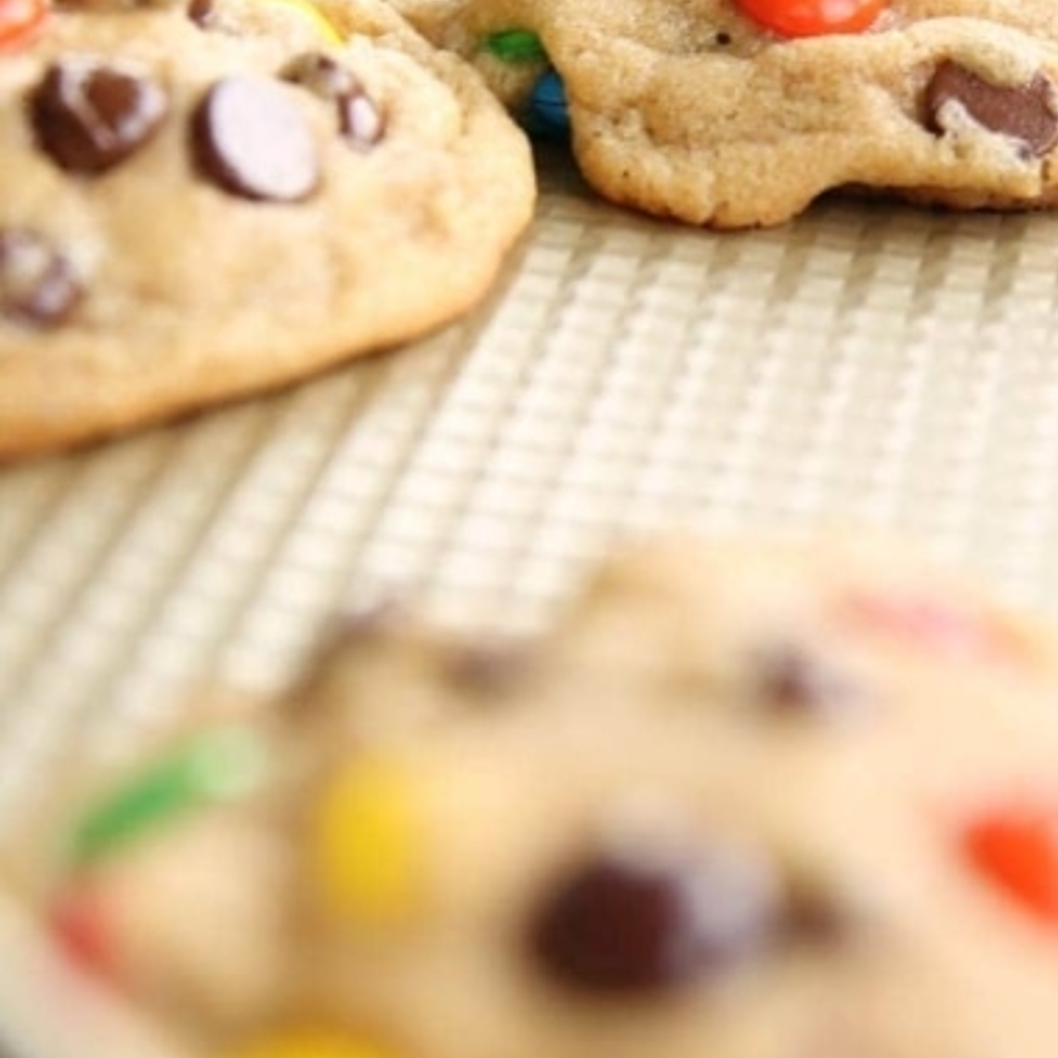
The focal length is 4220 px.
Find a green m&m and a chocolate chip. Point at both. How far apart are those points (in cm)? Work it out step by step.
Green m&m: pixel (171, 789), depth ~ 25.3 cm
Chocolate chip: pixel (652, 917), depth ~ 23.4 cm
Difference in the image plane ~ 3.0 cm
Depth difference = 25.3 - 23.4 = 1.9 cm
Total distance = sqrt(difference in the image plane**2 + depth difference**2) = sqrt(3.0**2 + 1.9**2) = 3.6 cm
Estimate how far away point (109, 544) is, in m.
0.298
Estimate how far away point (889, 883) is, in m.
0.241
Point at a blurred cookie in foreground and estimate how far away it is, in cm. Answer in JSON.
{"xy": [775, 998], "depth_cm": 23.4}
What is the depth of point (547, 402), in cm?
31.9
